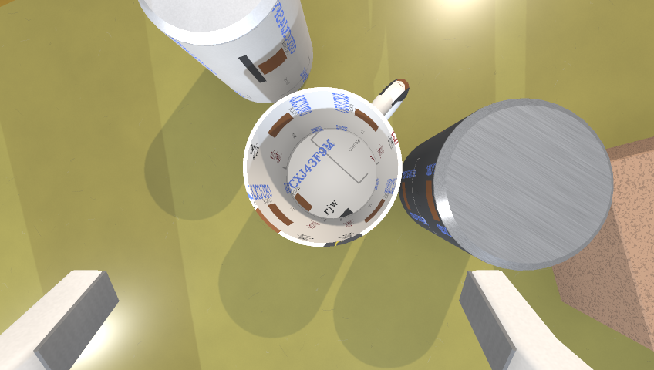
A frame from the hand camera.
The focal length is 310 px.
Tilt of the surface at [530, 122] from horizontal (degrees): 0
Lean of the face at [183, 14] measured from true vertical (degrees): 90
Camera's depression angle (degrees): 86
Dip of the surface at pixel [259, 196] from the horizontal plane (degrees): 90
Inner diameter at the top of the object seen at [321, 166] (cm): 7.4
